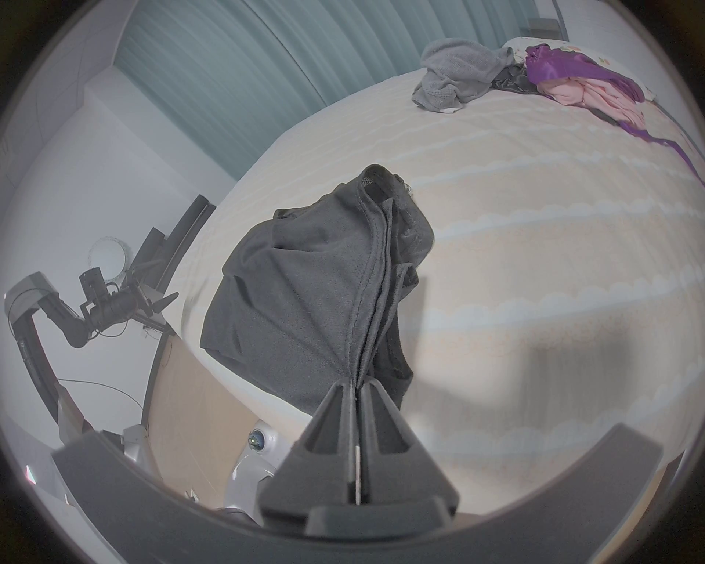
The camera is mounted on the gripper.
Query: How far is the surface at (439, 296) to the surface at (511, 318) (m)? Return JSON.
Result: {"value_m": 0.049}
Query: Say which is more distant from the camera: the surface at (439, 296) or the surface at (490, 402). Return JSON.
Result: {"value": "surface at (439, 296)"}
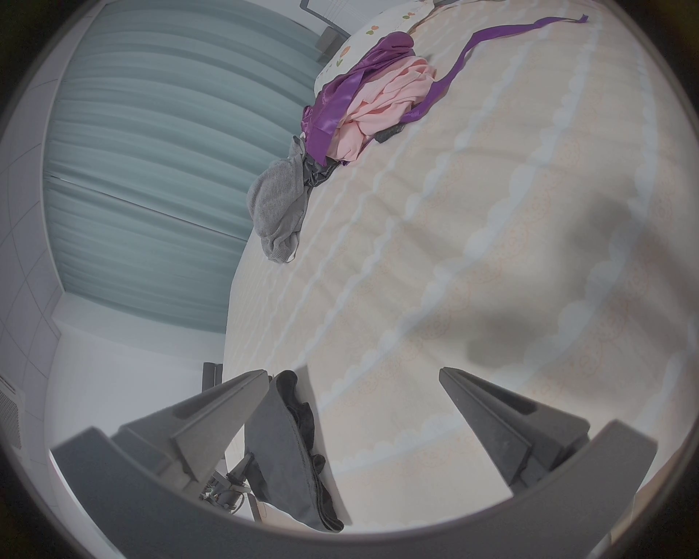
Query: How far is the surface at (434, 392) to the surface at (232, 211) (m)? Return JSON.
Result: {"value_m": 1.756}
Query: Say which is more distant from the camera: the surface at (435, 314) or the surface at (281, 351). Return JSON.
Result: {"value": "surface at (281, 351)"}
